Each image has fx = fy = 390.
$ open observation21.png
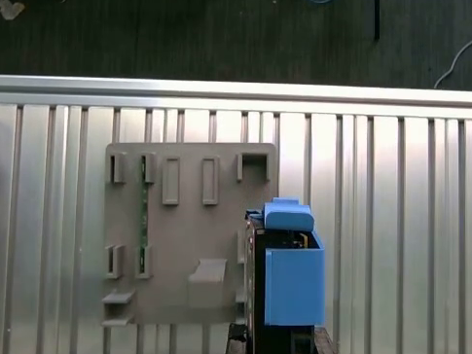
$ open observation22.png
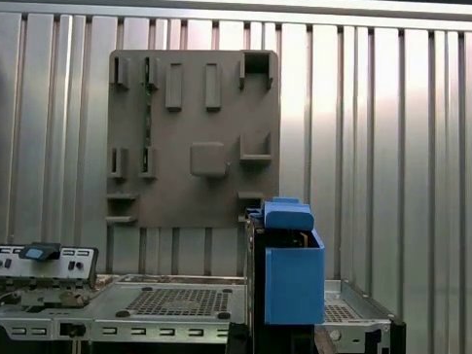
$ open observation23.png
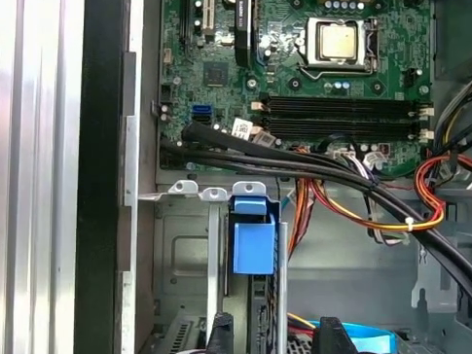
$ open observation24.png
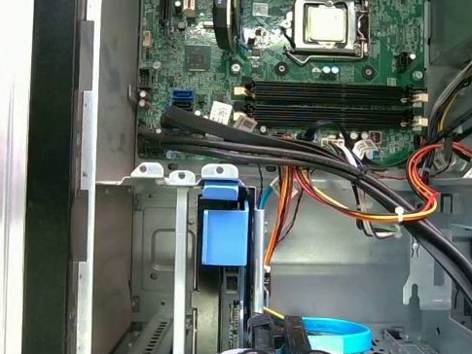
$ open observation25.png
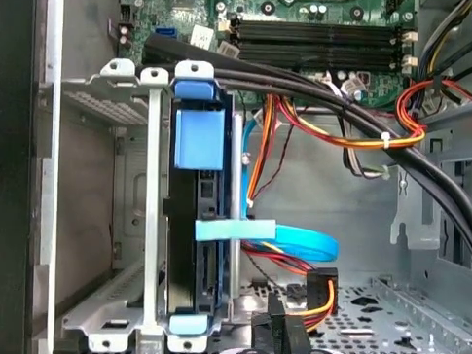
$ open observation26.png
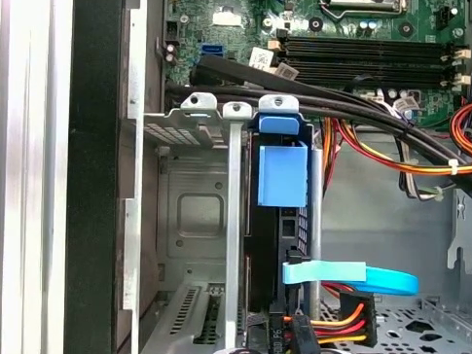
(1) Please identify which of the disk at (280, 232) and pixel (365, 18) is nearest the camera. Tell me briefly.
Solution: the disk at (280, 232)
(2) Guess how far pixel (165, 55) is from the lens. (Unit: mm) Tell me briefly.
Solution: 304 mm or so.
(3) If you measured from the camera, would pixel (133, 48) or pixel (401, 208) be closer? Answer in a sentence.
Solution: The nearer one is pixel (133, 48).
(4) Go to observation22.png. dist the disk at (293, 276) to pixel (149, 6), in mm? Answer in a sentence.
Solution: I get 460 mm.
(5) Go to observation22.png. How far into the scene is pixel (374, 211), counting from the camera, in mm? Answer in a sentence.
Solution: The depth is 471 mm.
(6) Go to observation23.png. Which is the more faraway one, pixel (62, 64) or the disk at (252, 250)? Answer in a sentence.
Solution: Pixel (62, 64) is more distant.
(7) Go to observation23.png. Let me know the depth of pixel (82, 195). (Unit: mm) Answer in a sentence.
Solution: It's roughly 184 mm from the lens.
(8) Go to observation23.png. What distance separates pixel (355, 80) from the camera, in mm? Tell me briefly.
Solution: 344 mm or so.
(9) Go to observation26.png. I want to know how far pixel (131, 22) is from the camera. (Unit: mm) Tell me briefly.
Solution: 156 mm, roughly.
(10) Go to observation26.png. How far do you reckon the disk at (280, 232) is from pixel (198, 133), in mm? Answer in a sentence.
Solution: They're about 87 mm apart.
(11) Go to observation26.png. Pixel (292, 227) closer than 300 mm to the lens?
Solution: Yes.
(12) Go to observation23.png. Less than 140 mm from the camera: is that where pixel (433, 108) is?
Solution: No.
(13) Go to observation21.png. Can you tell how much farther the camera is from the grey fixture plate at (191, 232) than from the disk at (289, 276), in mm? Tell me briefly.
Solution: By about 342 mm.
